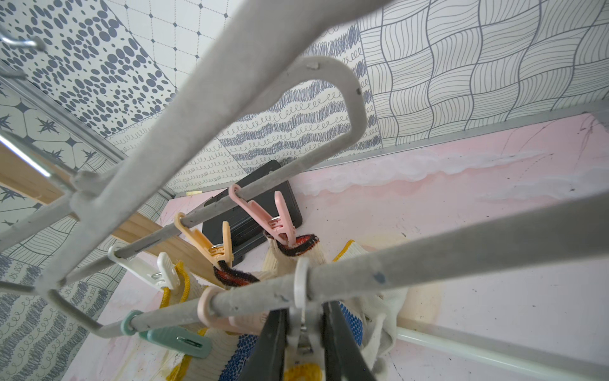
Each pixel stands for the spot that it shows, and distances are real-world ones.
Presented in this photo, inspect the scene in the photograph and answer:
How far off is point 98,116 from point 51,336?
54.5 cm

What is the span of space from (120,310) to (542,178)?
946 millimetres

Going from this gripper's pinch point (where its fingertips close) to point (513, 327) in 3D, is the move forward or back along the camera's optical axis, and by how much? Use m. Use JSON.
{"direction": "forward", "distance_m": 0.157}

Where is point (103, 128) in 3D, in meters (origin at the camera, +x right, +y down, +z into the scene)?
(-0.595, -0.163, 0.638)

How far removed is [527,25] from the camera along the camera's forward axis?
32.0cm

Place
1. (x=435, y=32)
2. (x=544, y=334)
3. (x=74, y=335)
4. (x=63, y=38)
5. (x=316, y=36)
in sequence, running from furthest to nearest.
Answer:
(x=74, y=335), (x=63, y=38), (x=435, y=32), (x=544, y=334), (x=316, y=36)

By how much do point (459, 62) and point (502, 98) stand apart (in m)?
0.12

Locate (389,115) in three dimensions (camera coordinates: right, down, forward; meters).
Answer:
(0.189, -0.142, 0.459)

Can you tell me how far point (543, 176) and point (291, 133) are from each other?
0.46 m

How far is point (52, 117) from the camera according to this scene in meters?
0.59

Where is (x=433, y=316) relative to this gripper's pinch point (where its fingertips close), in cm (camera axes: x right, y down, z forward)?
(17.8, 11.4, 19.4)

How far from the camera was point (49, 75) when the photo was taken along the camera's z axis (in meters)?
0.53

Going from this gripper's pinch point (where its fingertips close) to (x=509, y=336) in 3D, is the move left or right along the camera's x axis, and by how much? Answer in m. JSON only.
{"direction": "right", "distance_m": 0.243}

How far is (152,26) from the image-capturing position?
40.5 cm

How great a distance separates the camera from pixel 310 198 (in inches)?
20.15

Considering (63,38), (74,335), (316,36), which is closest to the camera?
(316,36)

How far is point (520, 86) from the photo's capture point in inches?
14.98

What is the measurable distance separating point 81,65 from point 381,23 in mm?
658

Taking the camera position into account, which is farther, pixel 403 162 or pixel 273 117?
pixel 273 117

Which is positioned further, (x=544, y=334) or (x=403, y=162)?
(x=403, y=162)

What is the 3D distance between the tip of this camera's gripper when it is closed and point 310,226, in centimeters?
37.1

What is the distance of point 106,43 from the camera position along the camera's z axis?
1.455 ft

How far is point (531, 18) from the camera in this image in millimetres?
314

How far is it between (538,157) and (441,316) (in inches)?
11.63

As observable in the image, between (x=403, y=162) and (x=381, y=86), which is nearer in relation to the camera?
(x=381, y=86)

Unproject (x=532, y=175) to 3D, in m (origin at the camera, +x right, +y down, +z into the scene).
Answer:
(0.366, -0.015, 0.336)

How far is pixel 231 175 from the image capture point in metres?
0.70
